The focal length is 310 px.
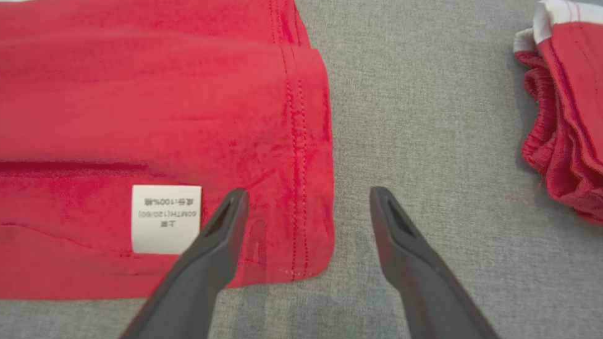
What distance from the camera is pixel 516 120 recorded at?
184 millimetres

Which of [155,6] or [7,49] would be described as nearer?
[7,49]

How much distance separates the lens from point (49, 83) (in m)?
0.136

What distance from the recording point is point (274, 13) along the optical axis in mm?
195

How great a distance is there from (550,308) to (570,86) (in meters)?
0.110

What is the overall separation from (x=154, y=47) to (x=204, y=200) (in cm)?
7.9

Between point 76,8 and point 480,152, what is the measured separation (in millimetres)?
247

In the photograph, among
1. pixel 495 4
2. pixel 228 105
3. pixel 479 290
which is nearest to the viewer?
pixel 228 105

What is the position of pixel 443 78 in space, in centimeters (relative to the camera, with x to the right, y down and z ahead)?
(9.0, -5.8, 19.5)

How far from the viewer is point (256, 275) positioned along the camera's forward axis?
13.6 centimetres

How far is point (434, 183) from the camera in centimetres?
16.6

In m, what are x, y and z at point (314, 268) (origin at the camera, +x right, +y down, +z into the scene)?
(0.006, 0.044, 0.136)

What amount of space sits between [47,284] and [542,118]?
259 millimetres

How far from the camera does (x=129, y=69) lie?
0.141m

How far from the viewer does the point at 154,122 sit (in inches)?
4.92

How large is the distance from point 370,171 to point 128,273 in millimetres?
125

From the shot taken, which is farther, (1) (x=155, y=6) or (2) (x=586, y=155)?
(1) (x=155, y=6)

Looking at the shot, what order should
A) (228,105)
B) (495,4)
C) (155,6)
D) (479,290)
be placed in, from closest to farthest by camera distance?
(228,105)
(479,290)
(155,6)
(495,4)

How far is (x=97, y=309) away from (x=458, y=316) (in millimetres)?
150

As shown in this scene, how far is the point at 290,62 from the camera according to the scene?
0.136 meters

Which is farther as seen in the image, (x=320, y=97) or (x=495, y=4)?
(x=495, y=4)

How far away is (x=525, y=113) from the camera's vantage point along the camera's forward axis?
0.187 meters

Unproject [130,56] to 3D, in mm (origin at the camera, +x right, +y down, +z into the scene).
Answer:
(-81, -54, 143)
